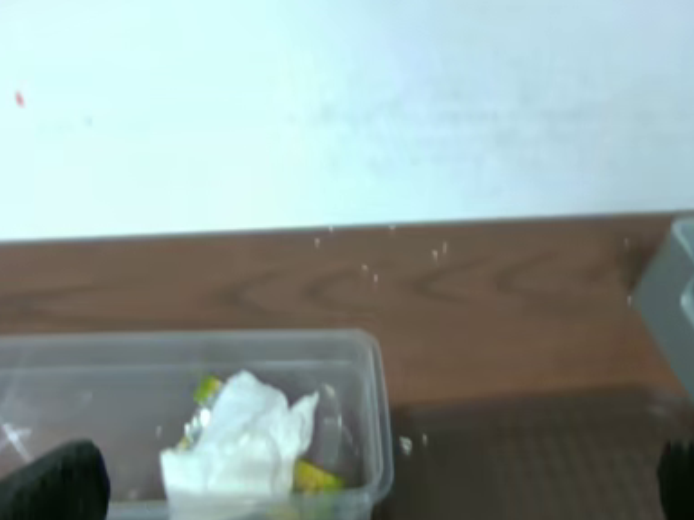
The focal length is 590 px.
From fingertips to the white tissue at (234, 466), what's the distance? 13.8 inches.
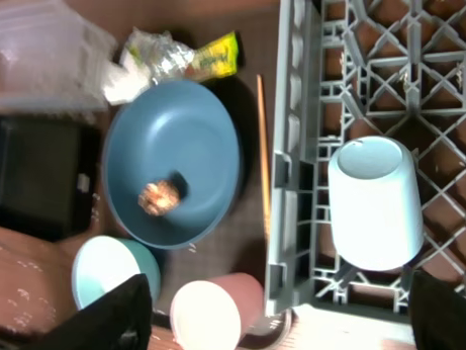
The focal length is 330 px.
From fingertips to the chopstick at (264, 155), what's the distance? 12.0 inches.
